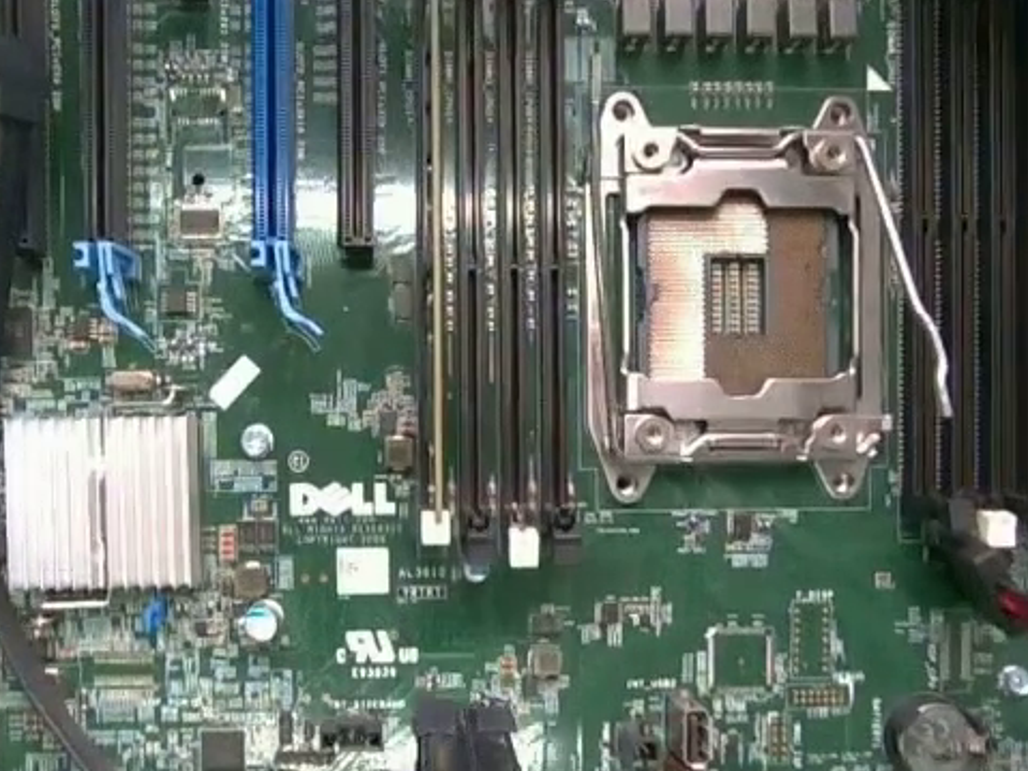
**Question:** Does a 2 centimetres opening suffice to grasp the silver heatsink at (101, 490) across its width? Yes or no?
**Answer:** No.

**Question:** Determine the distance from the CPU socket at (735, 252) to the silver heatsink at (101, 490).
**Answer:** Roughly 16.7 centimetres.

